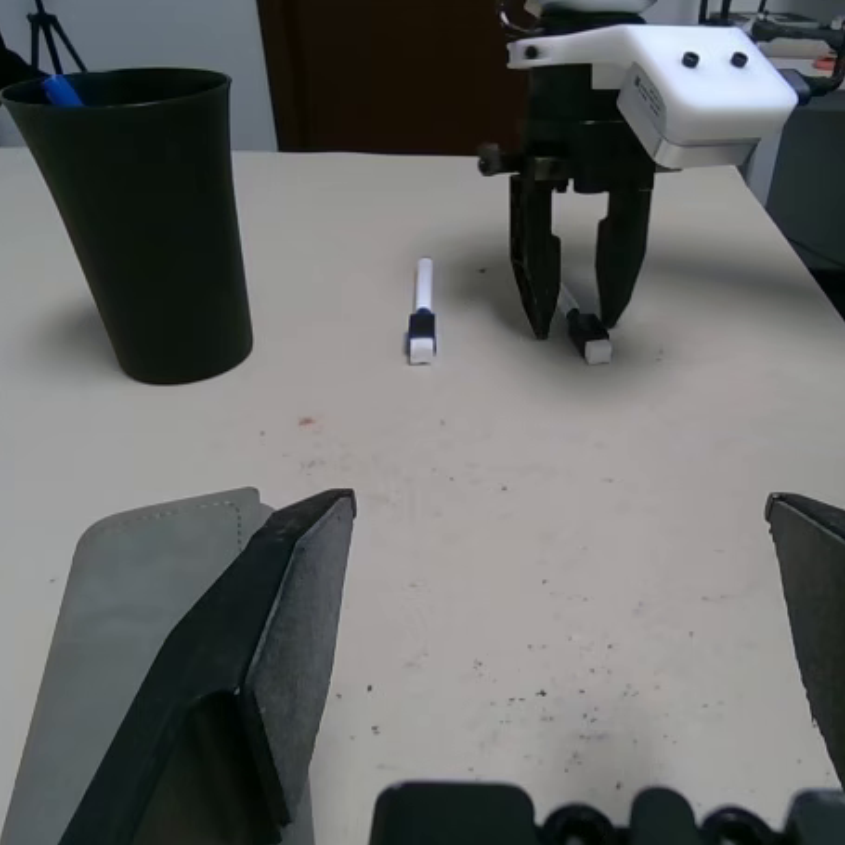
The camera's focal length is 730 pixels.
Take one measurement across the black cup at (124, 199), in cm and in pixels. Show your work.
Real span ≈ 13.1 cm
Opposite edges: (113, 70), (140, 379)
Span in pixels = √((140 - 113)² + (379 - 70)²) = 310 px
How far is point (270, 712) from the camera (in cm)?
7.9
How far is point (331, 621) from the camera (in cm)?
10.6
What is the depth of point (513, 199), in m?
0.32
